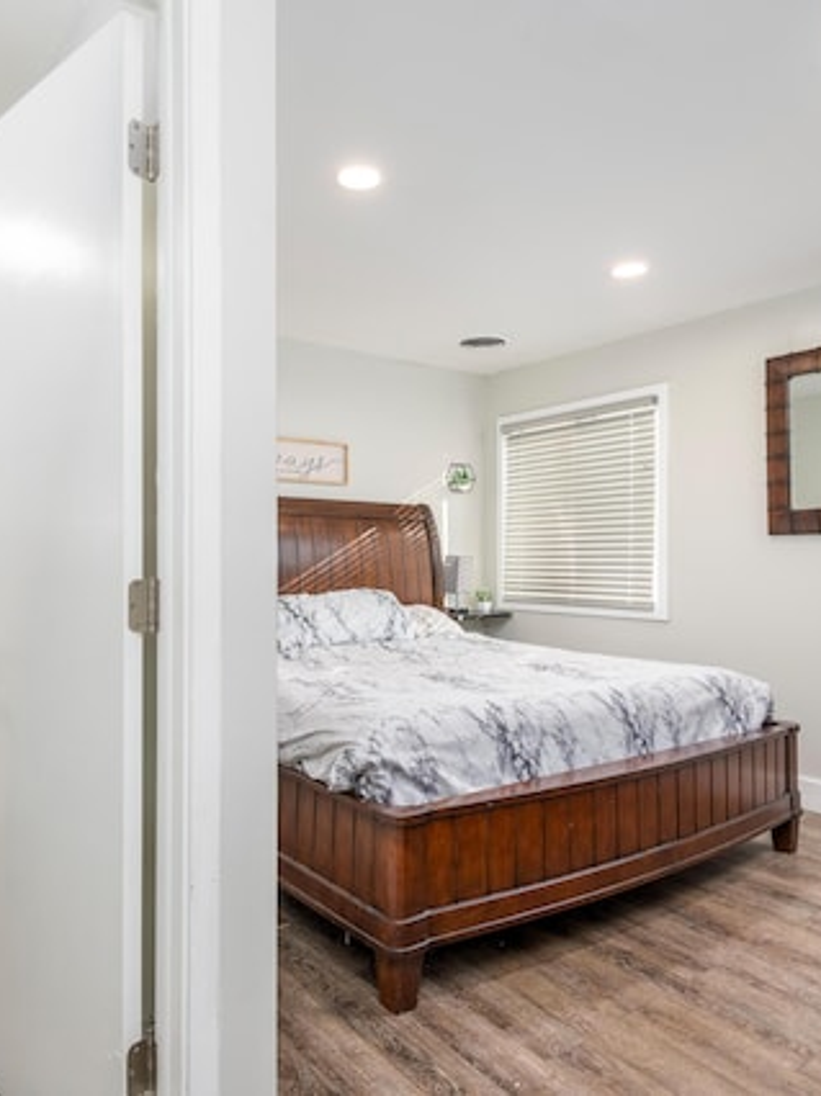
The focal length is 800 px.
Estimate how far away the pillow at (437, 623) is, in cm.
456.2
